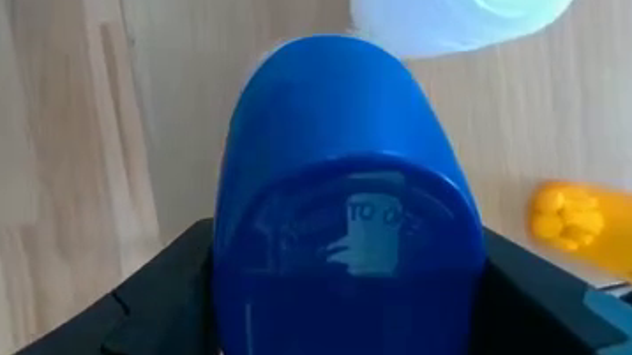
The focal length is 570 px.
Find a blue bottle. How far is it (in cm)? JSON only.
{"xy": [350, 256], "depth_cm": 7.9}
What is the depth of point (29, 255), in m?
0.30
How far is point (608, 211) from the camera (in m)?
0.16
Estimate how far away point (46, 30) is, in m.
0.29
